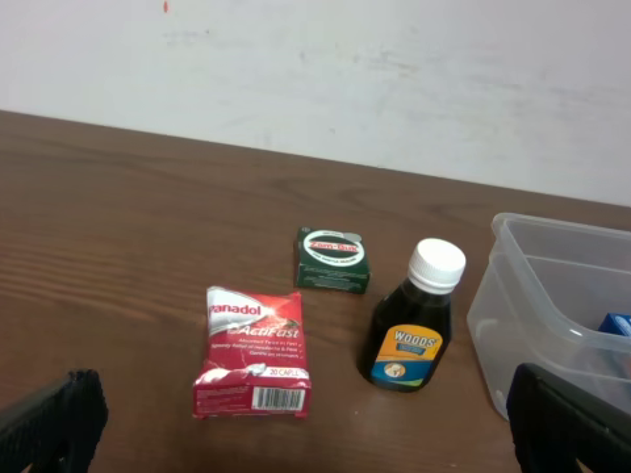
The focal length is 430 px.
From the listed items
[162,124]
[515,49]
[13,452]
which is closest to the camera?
[13,452]

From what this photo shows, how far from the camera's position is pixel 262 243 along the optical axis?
42.1cm

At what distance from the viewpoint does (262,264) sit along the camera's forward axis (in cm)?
39.3

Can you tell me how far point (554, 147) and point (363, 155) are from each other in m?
0.259

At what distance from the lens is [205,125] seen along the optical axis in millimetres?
590

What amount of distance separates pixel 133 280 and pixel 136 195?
0.145 meters

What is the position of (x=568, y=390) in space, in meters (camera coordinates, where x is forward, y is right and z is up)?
(0.080, 0.046, -0.028)

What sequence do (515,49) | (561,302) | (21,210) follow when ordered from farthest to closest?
(515,49) > (21,210) > (561,302)

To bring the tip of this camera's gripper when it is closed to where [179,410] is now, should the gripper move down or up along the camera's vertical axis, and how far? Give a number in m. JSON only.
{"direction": "down", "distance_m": 0.074}

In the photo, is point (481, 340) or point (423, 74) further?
point (423, 74)

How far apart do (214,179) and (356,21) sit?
25.4 cm

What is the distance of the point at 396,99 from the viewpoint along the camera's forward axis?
562 millimetres

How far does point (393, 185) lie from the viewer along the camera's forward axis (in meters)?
0.581

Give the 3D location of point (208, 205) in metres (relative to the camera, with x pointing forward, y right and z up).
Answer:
(0.464, -0.118, 0.034)

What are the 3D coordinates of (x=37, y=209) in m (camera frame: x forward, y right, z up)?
(0.410, -0.276, 0.027)

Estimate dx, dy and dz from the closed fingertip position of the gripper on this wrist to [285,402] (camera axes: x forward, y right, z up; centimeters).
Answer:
(16.4, -1.3, -6.7)

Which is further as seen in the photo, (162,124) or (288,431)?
(162,124)

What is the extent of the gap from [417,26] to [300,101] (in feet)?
0.550

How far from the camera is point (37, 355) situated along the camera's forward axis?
0.274m

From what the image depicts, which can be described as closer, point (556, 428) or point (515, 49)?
point (556, 428)

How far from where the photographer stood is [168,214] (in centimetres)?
43.7

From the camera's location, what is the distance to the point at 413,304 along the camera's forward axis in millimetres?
258

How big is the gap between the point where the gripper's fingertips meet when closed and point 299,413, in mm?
186

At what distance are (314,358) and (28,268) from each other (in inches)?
9.70

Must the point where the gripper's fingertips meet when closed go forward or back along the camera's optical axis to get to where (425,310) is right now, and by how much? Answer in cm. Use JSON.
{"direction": "forward", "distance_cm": 16.1}

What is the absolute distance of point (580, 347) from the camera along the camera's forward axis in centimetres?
23.7

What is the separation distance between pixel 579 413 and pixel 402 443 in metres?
0.217
